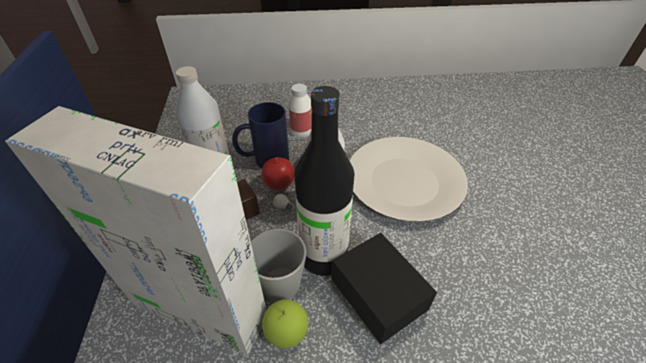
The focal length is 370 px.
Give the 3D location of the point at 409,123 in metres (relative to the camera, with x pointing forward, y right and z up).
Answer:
(0.849, 0.195, 0.131)

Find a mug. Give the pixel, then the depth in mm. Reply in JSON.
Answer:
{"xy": [265, 134], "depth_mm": 675}

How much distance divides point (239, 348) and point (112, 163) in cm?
30.3

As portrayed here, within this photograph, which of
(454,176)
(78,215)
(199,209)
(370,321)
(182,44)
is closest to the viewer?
(199,209)

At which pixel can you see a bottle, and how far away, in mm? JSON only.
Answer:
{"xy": [324, 186], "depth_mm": 441}

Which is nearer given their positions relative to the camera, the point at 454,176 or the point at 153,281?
the point at 153,281

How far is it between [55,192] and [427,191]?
0.563 meters

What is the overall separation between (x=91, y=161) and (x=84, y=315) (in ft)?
2.549

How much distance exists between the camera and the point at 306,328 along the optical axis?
48.8 centimetres

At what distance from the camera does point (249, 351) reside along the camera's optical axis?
49.6cm

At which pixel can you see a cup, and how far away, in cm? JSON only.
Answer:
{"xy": [279, 262], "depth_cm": 57.6}

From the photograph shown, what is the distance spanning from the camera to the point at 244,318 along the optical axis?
0.445 m

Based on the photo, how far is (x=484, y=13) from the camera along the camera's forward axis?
3.173 feet

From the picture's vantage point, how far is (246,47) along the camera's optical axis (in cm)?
97.4

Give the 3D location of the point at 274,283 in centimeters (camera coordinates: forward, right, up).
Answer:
(49.0, -6.4, -13.3)

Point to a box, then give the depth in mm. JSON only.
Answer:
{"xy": [153, 219], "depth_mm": 319}

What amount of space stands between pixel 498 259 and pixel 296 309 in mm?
337

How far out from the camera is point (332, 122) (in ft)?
1.312

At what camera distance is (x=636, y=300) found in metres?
0.551

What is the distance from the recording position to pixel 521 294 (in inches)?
21.97

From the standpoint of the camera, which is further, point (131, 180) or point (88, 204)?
point (88, 204)
